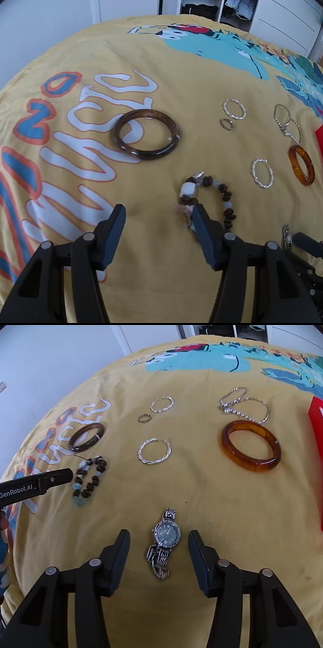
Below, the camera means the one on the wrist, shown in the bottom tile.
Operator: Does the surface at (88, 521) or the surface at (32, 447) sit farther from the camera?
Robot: surface at (32, 447)
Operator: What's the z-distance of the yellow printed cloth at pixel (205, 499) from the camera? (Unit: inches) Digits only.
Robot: 5.2
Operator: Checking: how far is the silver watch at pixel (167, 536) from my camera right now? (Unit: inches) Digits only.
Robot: 4.8
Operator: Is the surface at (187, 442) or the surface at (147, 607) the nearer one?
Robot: surface at (147, 607)
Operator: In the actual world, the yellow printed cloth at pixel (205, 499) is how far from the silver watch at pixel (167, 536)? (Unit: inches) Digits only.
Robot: 1.8
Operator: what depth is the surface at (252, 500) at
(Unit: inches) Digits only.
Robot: 4.6
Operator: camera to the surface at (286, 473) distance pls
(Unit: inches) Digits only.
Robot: 4.6
